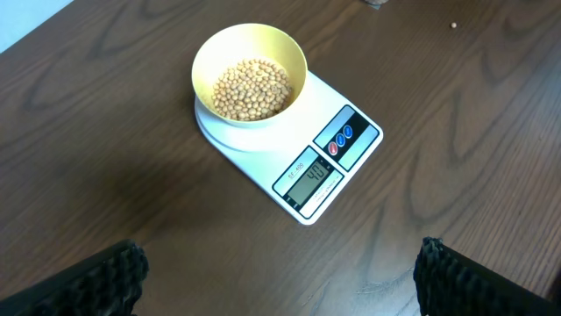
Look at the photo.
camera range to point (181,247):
0.32 m
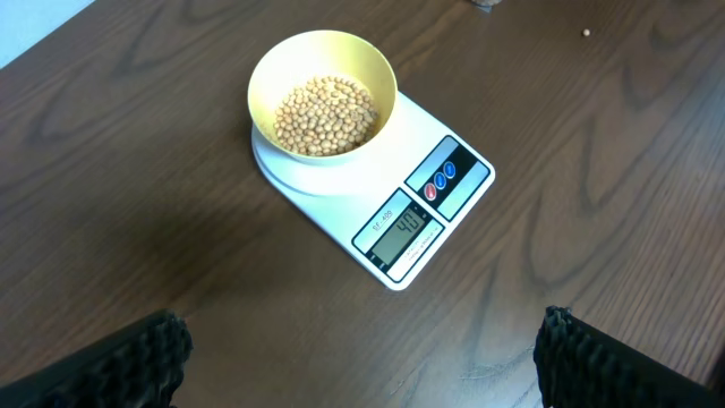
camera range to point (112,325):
0.31 m
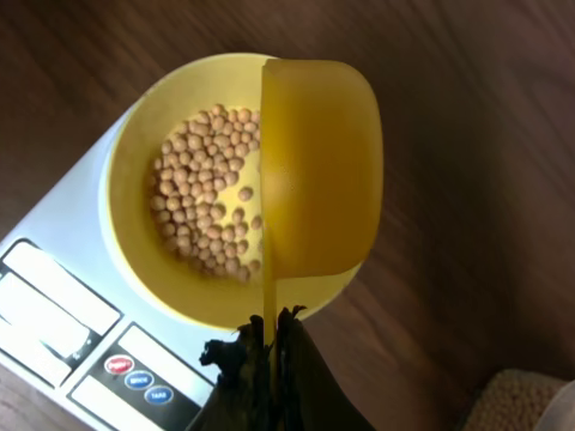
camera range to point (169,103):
0.17 m
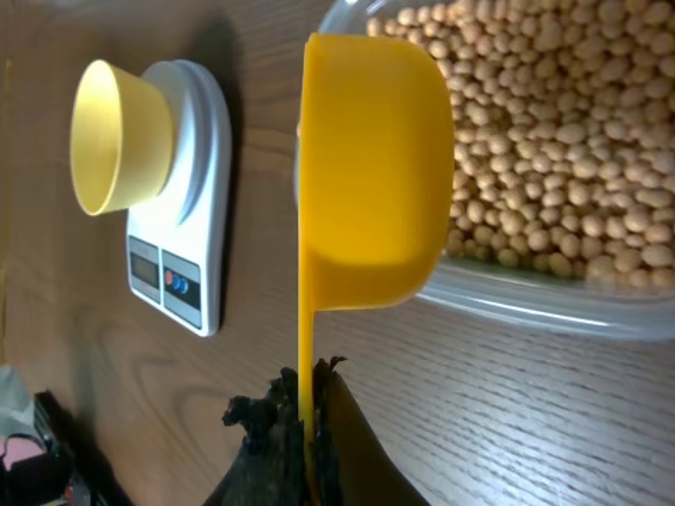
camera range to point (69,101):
0.63 m
